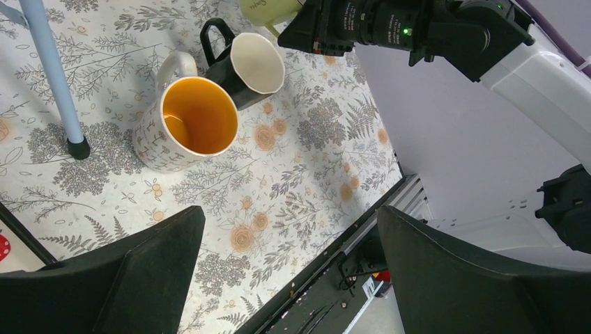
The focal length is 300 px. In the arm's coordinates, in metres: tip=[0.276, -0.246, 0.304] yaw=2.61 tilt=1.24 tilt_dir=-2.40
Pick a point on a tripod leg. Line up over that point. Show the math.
Tripod leg: pixel (56, 83)
Where the gripper would land: (138, 230)
Offset right in the image ≈ -0.103 m
Offset up in the image ≈ 0.117 m
Image right, in the arm's axes = (cos(yaw), sin(yaw)) = (cos(2.61), sin(2.61)) = (-0.862, 0.507)
Image up, in the arm's axes = (-sin(yaw), cos(yaw)) = (-0.507, -0.862)
Move = offset right × image right + offset up × image up = -0.103 × (-0.862, 0.507) + 0.117 × (-0.507, -0.862) = (0.029, -0.153) m
New position = tip + move = (0.276, -0.246) + (0.029, -0.153) = (0.305, -0.399) m
Distance to move = √(0.029² + (-0.153)²) = 0.156 m
Lined up before moving (within 0.02 m)? 0.156 ≥ 0.02, so no
